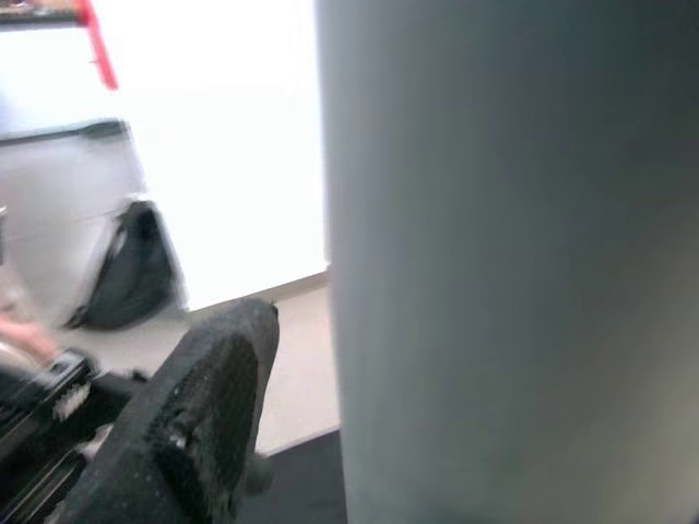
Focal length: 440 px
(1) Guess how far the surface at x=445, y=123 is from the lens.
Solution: 7.5 cm
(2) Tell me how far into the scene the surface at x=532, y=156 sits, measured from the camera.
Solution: 7.1 cm
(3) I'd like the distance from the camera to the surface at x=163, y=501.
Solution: 6.2 cm
